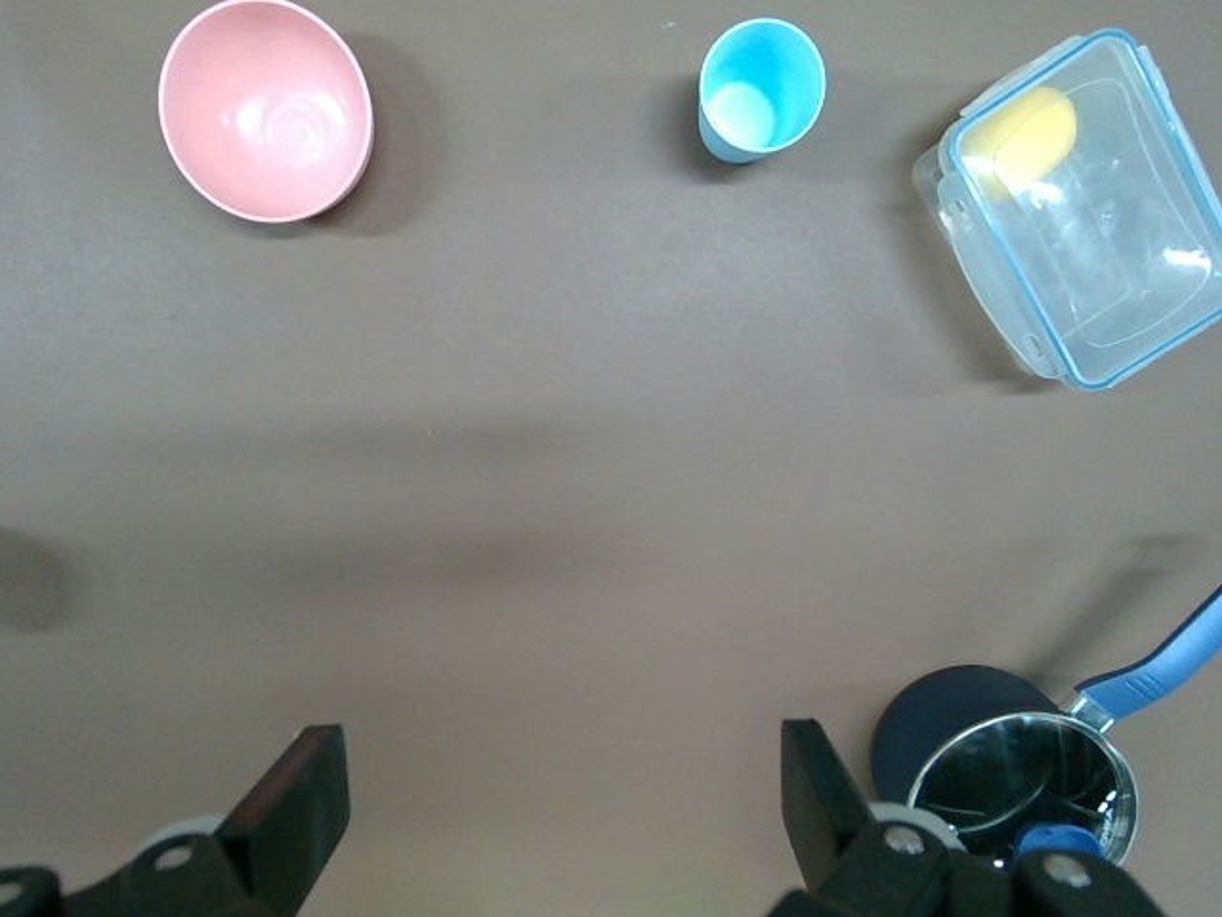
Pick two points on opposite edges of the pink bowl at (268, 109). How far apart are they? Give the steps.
True size ~ 13.4 cm
Edge pixels: (157, 111), (373, 111)
Size in pixels = 373 - 157 = 216 px
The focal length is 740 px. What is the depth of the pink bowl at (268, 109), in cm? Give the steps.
Distance = focal length * true size / size in pixels = 740 * 13.4 / 216 = 45.9 cm
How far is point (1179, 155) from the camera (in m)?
0.48
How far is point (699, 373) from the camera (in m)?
0.55
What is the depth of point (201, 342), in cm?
54.2
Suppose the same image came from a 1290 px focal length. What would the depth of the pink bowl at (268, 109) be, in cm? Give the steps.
Distance = focal length * true size / size in pixels = 1290 * 13.4 / 216 = 80.0 cm
